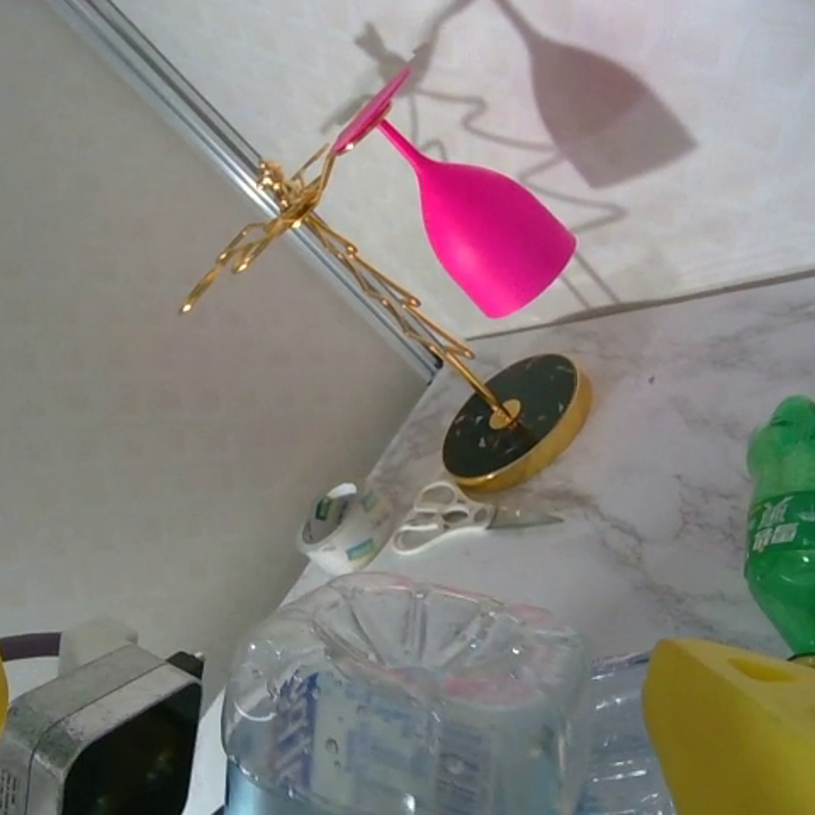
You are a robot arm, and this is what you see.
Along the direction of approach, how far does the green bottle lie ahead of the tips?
It's 8.7 inches.
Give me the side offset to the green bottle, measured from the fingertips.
It's 9.3 inches to the right.
